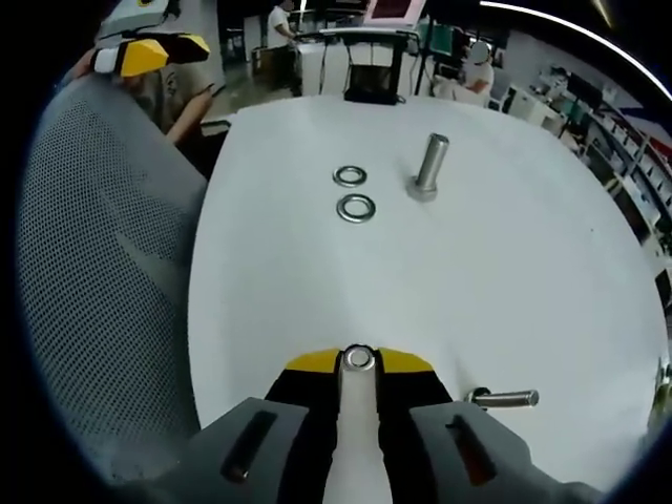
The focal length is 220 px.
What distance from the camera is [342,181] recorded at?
224mm

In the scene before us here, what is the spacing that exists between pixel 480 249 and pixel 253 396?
0.729 feet

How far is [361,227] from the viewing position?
0.632ft

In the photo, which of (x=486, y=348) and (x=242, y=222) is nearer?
(x=486, y=348)

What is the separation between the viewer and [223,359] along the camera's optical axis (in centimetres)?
12.3

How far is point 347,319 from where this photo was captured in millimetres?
147

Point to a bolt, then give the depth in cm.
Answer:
[359,359], 12.2 cm

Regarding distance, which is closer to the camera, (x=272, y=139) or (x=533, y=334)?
(x=533, y=334)

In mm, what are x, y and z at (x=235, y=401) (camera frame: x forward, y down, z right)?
(108, 100, -76)

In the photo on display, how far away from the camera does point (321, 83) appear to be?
0.739 m

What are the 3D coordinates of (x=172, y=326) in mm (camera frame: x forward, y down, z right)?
(143, 67, -160)

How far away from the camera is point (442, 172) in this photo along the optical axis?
250mm

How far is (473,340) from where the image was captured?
0.139 meters

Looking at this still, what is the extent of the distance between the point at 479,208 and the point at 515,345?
153mm

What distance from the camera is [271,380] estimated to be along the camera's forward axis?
0.392 feet

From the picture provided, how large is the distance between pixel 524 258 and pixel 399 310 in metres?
0.156

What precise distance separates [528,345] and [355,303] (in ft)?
0.516

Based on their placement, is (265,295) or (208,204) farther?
(208,204)
